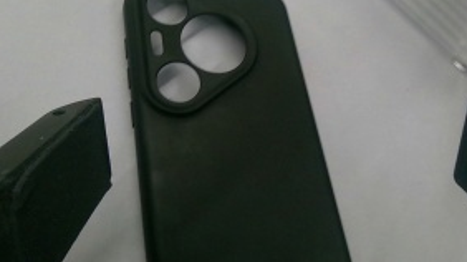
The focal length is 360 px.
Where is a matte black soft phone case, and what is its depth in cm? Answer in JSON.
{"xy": [247, 242], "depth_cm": 13.2}
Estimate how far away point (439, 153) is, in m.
0.187
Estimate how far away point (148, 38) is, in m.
0.149
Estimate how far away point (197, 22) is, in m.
0.172
